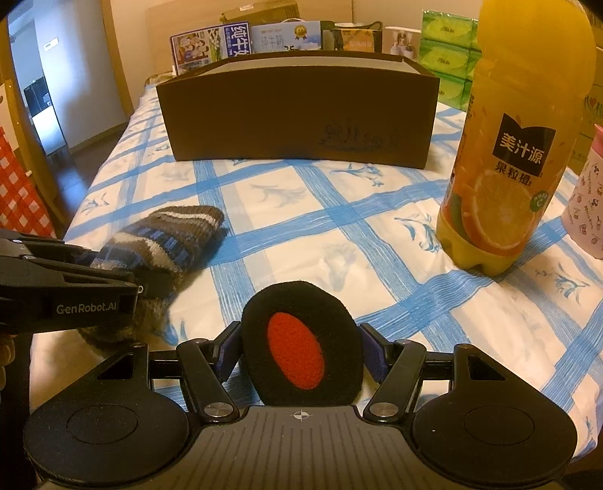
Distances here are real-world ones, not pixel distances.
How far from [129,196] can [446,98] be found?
0.682 metres

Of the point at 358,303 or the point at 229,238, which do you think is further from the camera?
the point at 229,238

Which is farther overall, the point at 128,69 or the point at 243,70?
the point at 128,69

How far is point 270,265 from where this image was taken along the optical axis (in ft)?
0.696

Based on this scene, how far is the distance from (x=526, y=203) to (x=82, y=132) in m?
3.372

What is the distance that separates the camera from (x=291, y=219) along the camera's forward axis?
24.8 centimetres

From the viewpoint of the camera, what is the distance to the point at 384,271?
20.2cm

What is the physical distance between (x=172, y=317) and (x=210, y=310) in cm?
3.0

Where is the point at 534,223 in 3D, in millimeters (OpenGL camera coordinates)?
(170, 26, -152)

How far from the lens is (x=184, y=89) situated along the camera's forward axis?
276mm

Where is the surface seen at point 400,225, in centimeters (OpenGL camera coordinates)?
(8.7, 3.0, -23.6)

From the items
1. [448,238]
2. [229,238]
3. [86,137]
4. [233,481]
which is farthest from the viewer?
[86,137]

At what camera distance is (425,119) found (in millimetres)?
260

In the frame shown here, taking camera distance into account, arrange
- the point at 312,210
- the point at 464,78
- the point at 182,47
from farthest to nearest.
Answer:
the point at 182,47 → the point at 464,78 → the point at 312,210

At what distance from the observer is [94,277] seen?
0.103m

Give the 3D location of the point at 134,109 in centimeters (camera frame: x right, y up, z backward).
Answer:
(-106.4, 95.6, -138.0)

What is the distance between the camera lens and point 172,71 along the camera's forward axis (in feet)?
3.938

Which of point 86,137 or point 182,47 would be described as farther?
point 86,137

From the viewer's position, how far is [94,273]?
0.109 metres

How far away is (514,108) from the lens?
110mm

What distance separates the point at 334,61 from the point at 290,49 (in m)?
0.520

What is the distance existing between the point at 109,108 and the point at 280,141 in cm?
290.5

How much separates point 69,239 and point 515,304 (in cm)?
45.8
